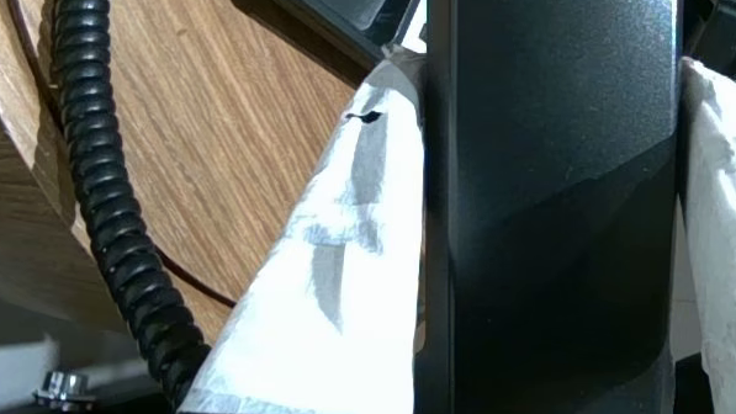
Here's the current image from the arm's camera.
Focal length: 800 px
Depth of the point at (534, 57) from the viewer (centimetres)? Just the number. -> 12.3
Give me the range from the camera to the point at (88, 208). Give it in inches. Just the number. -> 10.2
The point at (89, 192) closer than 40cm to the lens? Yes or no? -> Yes.
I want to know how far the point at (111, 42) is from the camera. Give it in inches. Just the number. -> 11.2
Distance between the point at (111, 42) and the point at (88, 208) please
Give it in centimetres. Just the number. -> 6.2
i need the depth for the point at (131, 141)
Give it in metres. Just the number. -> 0.295
